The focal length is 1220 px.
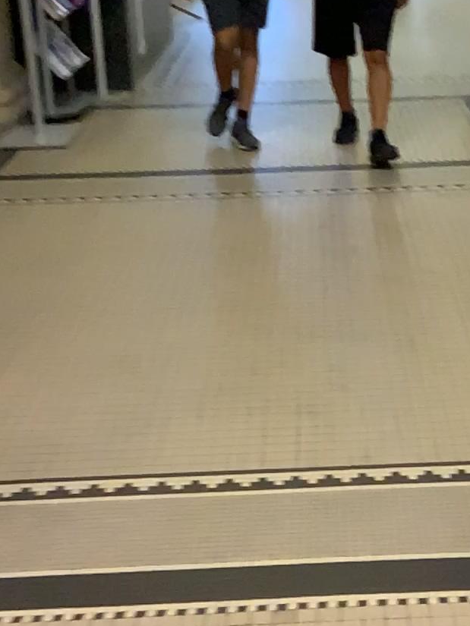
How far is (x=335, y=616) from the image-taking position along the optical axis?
94.9 inches

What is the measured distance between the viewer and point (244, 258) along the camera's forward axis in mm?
4490

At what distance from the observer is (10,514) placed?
288cm

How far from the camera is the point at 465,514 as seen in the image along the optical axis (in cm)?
272

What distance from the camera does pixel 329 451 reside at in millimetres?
3062

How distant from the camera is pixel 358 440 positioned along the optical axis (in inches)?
122

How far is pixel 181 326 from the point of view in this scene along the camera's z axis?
12.8 ft

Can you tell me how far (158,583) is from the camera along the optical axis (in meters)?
2.57
